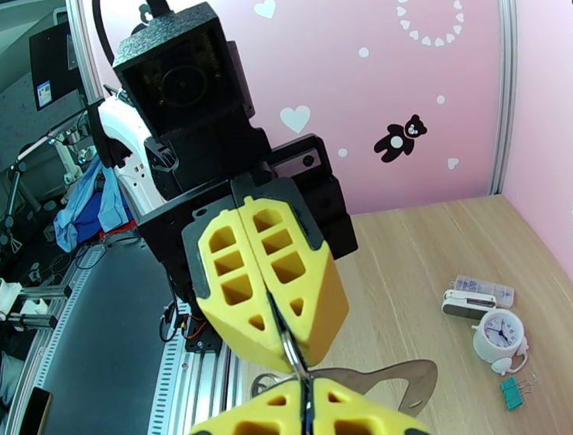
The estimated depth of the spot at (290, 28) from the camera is 0.614 metres.
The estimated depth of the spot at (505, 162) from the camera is 0.749 metres.
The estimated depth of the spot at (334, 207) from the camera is 0.166 metres.
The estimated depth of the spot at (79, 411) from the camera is 0.426 metres.
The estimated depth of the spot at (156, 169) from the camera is 0.271 metres.
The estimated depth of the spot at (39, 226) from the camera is 2.199 metres.
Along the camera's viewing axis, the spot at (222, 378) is 0.485 metres out.
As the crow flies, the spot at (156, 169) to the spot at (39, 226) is 2.841 metres.
